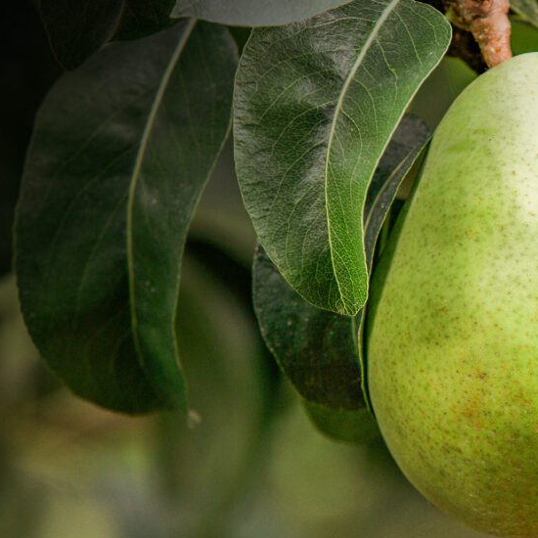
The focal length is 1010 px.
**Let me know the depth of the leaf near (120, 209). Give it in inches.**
approximately 8.9 inches

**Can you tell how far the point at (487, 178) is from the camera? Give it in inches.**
approximately 6.8 inches

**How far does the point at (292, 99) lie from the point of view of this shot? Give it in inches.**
approximately 6.8 inches

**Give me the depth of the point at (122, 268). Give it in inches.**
approximately 8.9 inches

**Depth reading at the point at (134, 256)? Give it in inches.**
approximately 8.8 inches

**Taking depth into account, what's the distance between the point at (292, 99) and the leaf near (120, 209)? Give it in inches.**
approximately 2.8 inches

